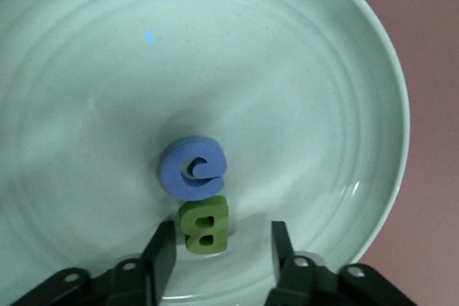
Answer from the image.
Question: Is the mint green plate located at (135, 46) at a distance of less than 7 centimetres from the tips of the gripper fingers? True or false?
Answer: false

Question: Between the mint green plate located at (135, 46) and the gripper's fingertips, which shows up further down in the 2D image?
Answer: the gripper's fingertips

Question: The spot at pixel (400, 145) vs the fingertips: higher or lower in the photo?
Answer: higher

